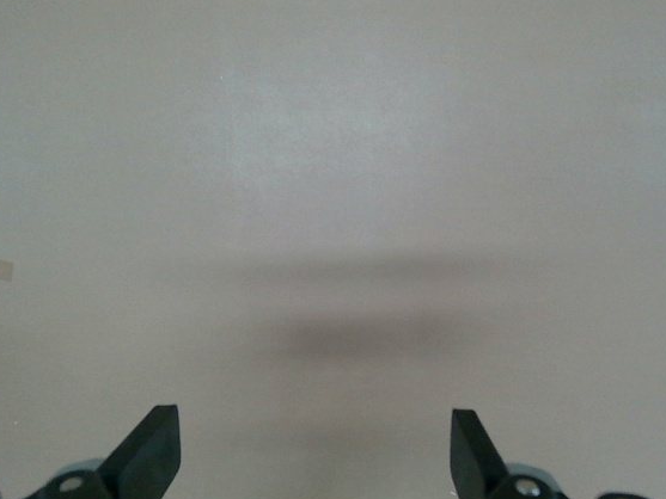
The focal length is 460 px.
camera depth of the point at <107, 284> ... 0.56 meters.
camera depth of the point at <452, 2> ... 0.51 meters.
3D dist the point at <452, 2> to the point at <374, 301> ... 0.35 meters.
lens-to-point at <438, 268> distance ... 0.55 meters.
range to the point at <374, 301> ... 0.56 meters.
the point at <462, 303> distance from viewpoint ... 0.55 meters.
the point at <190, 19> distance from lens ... 0.52 meters.
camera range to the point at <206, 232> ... 0.55 meters.
